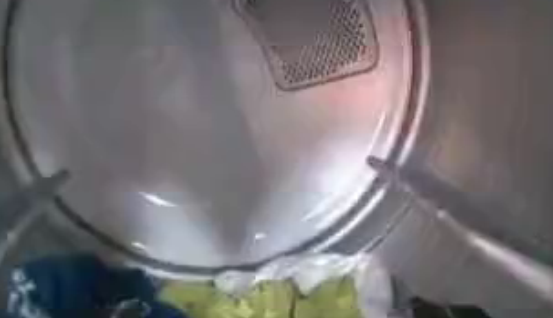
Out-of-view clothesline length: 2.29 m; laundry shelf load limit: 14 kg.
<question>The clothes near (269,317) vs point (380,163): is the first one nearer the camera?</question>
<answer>yes</answer>
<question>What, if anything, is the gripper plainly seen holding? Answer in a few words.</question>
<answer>Nothing that can be seen.</answer>
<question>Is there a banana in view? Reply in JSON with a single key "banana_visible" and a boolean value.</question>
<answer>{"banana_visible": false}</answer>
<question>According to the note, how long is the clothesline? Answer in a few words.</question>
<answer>2.29 m</answer>
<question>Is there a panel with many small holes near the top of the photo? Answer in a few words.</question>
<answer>Yes, there is.</answer>
